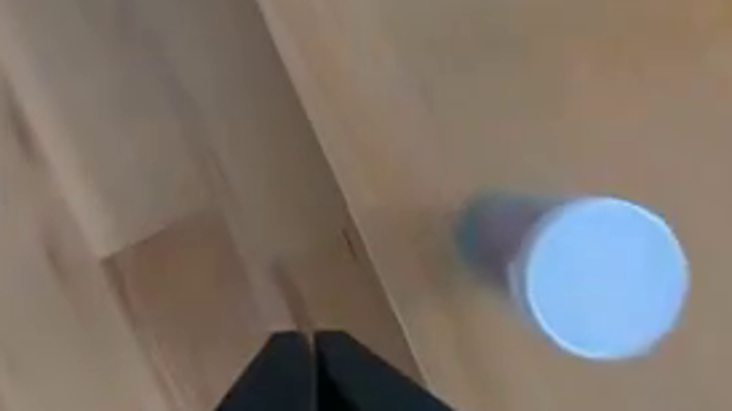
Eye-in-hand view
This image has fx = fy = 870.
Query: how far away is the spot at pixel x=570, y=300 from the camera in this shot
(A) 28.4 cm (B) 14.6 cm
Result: (B) 14.6 cm
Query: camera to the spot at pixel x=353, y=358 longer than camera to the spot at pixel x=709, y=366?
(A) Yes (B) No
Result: (B) No
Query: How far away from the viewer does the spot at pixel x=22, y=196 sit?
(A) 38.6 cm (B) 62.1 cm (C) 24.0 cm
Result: (C) 24.0 cm
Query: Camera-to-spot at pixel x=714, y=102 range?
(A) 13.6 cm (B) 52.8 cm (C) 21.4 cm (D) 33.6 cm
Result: (C) 21.4 cm
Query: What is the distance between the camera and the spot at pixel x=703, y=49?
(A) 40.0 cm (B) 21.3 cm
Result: (B) 21.3 cm
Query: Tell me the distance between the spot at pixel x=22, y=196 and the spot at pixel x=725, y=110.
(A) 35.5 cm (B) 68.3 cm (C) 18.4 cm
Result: (C) 18.4 cm
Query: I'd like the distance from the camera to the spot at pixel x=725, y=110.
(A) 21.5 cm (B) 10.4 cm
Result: (A) 21.5 cm
